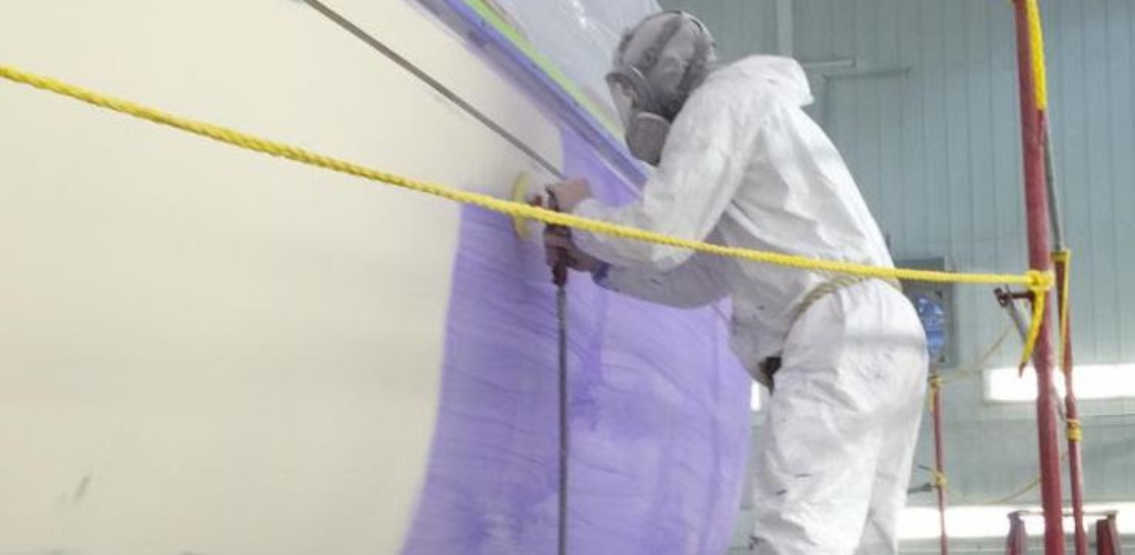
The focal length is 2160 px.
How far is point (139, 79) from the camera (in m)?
3.001
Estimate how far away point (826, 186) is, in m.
3.900
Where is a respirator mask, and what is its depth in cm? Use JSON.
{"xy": [657, 77], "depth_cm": 404.6}
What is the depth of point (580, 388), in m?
4.265
